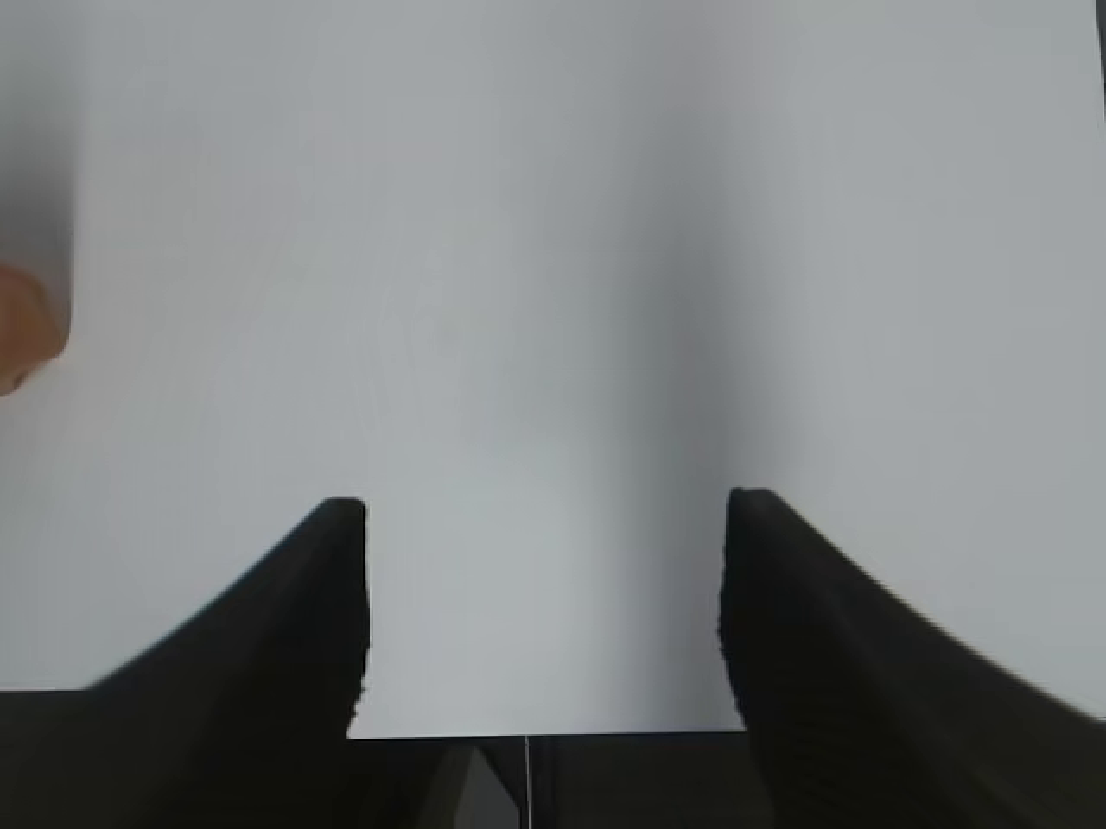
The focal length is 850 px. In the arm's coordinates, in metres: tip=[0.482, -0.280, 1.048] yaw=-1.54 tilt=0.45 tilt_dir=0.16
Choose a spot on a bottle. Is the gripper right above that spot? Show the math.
Bottle: at (31, 337)
Going straight down, the gripper lands at: (574, 449)
Offset right in the image ≈ -0.238 m
Offset up in the image ≈ 0.051 m
Image right, in the arm's axes = (cos(yaw), sin(yaw)) = (cos(-1.54), sin(-1.54)) = (0.031, -1.000)
Image up, in the arm's axes = (-sin(yaw), cos(yaw)) = (1.000, 0.031)
Move = offset right × image right + offset up × image up = -0.238 × (0.031, -1.000) + 0.051 × (1.000, 0.031) = (0.044, 0.240) m
Goal = tip + move = (0.482, -0.280) + (0.044, 0.240) = (0.526, -0.040) m
Distance to move = √(0.044² + 0.240²) = 0.244 m
Lined up (within 0.02 m)? 0.244 ≥ 0.02, so no
